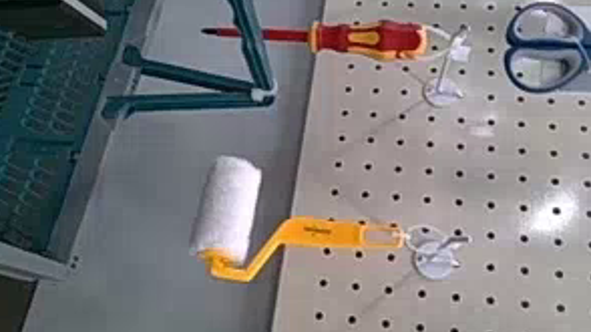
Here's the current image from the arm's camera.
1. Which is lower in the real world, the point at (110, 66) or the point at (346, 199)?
The point at (346, 199)
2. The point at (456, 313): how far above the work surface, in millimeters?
25 millimeters
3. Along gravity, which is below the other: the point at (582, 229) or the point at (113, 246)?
The point at (113, 246)
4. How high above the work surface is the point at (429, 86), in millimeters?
29 millimeters
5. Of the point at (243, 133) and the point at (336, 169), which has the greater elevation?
The point at (336, 169)
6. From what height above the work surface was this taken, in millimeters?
414 millimeters
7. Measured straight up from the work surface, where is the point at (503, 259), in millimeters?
25 millimeters
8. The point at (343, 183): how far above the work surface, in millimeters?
28 millimeters
